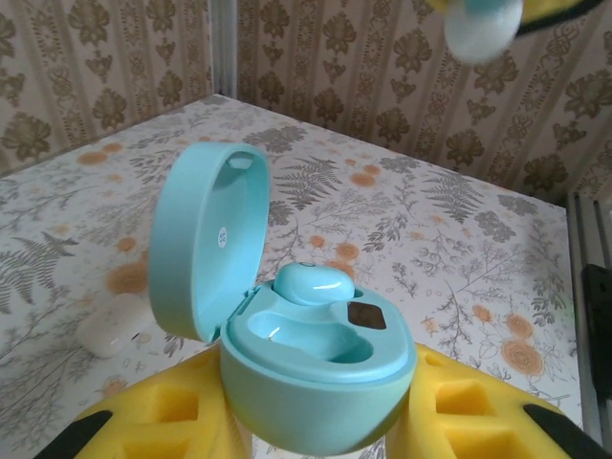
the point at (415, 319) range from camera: 38.4cm
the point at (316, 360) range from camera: 6.1cm
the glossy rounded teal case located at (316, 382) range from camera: 5.8cm
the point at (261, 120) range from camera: 72.5cm
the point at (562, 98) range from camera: 57.4cm
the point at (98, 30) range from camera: 56.9cm
